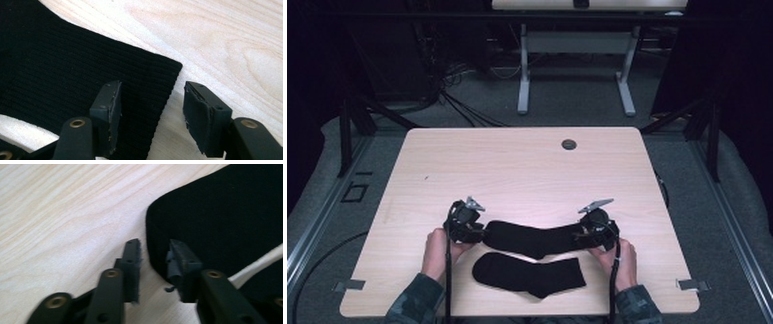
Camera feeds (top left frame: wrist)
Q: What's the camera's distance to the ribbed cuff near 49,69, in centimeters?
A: 12.1 centimeters
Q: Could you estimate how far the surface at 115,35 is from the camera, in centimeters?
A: 12.8 centimeters
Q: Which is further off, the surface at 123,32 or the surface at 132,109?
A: the surface at 123,32
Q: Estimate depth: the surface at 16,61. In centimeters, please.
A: 12.3 centimeters
